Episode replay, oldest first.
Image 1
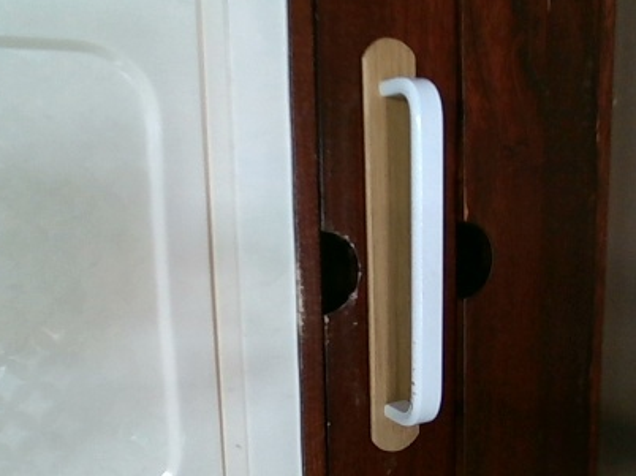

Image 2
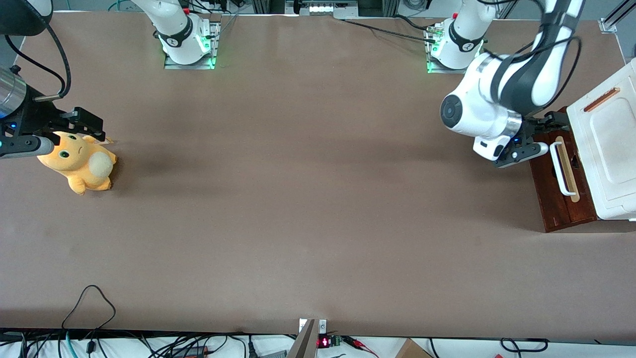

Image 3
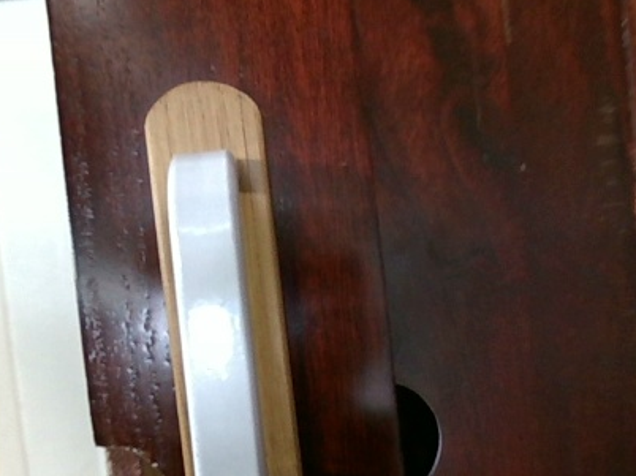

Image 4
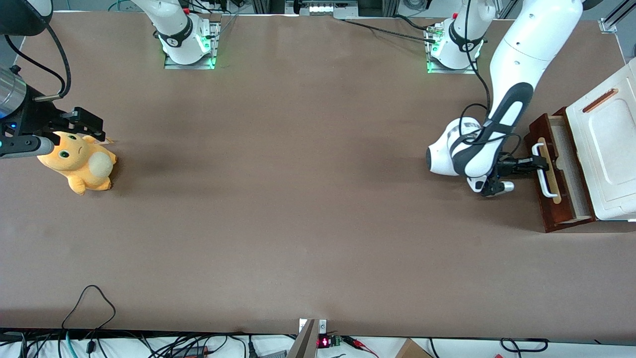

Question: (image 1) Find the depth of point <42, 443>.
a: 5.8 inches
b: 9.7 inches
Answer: b

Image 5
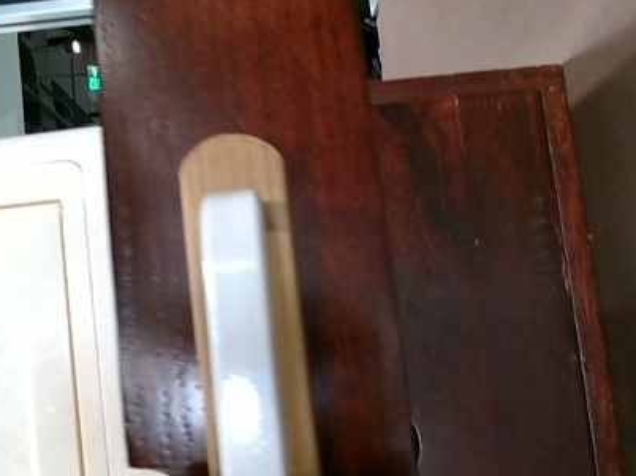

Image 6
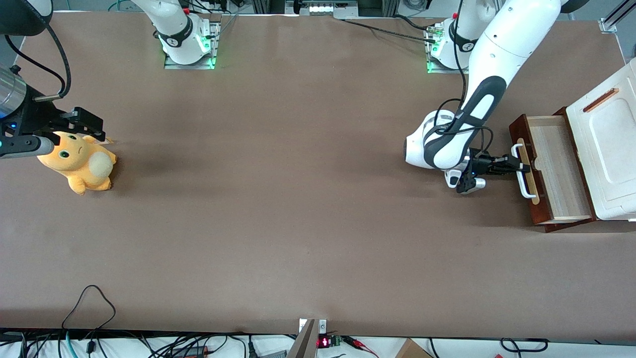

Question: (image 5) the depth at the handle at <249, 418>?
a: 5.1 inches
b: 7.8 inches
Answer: a

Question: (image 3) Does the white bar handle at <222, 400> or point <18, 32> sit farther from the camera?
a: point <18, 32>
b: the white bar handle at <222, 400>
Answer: a

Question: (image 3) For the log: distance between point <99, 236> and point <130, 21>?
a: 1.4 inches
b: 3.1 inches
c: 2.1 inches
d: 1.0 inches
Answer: c

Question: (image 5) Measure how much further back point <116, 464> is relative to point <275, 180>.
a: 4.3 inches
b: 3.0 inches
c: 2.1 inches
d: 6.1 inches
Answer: a

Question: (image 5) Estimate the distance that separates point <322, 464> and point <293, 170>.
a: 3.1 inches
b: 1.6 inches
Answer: a

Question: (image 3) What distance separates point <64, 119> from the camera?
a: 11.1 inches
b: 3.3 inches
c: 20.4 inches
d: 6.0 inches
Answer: d

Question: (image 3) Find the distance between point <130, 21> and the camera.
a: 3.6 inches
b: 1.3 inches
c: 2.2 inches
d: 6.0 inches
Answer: d

